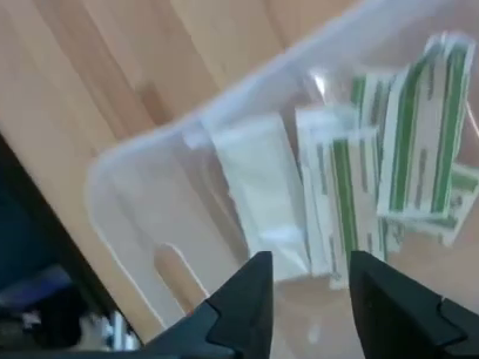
Which way, left or right in the camera view, would the green strip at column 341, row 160 need to slide to close the horizontal gap with the white packet at column 255, row 155? Answer: left
Which word wrongly describes where the green strip is relative to the white packet at column 255, row 155, left or right? Answer: left
